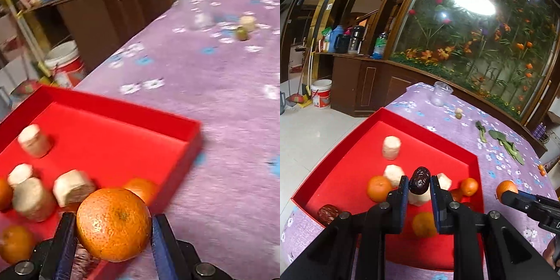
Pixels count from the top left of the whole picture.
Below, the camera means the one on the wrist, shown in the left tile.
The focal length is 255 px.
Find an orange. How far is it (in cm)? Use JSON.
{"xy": [114, 225], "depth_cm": 10.7}
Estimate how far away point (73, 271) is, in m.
0.168
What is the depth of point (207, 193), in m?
0.202
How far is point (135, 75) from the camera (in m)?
0.368
